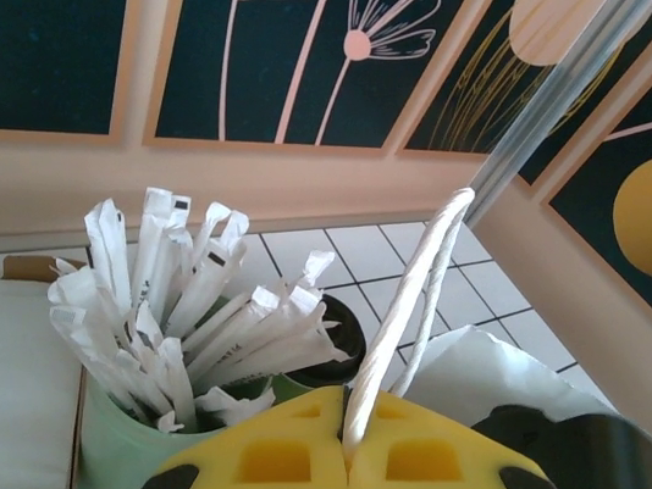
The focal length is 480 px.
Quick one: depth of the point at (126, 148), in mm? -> Looks like 483 mm.
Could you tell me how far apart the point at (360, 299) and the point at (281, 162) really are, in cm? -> roughly 19.7 cm
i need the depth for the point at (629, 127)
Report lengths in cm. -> Approximately 67.0 cm.
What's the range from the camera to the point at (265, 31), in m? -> Approximately 0.456 m.
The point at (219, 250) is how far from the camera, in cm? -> Maybe 25.8 cm.
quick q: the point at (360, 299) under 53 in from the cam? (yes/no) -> yes
